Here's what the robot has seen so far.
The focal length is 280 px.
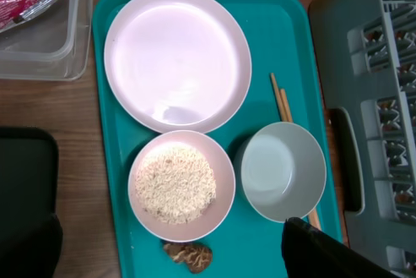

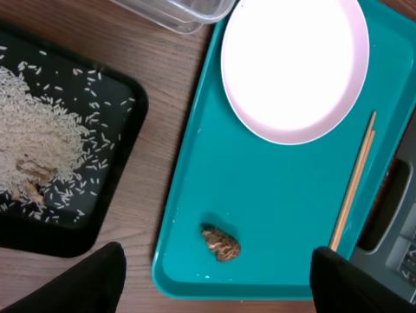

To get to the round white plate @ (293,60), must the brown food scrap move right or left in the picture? right
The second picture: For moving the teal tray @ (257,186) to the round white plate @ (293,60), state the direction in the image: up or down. up
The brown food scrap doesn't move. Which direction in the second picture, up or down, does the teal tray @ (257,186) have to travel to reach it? down
